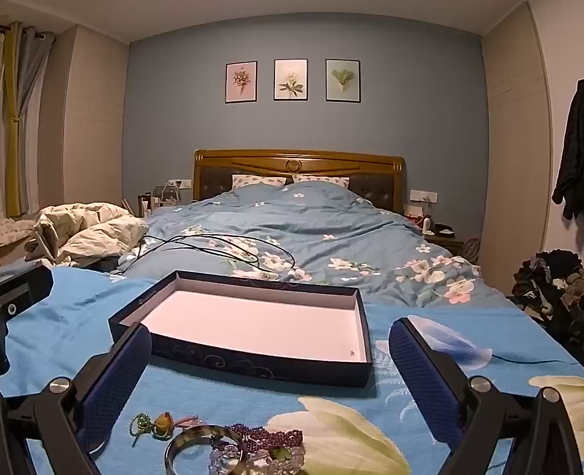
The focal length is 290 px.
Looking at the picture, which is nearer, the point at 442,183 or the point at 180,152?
the point at 442,183

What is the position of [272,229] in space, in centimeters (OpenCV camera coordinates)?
(-8.2, -3.3, 123.4)

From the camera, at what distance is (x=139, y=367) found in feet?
0.290

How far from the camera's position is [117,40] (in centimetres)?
217.8

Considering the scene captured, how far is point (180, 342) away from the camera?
0.276 meters

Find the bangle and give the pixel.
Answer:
(204, 461)

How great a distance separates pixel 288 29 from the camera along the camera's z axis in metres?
2.195

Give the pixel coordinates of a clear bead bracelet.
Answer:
[261, 472]

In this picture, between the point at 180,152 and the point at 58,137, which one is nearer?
the point at 58,137

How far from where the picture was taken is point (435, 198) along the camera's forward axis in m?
2.349

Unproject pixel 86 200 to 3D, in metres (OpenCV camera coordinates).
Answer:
(-1.926, -0.358, 2.256)

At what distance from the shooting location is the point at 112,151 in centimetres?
254.8

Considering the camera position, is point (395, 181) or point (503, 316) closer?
point (503, 316)

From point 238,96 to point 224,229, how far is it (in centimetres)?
182.9

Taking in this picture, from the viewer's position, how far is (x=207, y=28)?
7.473ft

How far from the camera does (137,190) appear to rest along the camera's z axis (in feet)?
9.071

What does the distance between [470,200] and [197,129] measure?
2.601 m

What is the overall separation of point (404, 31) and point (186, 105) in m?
2.181

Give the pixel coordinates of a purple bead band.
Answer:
(267, 438)

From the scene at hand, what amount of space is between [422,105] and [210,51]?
200.7 centimetres
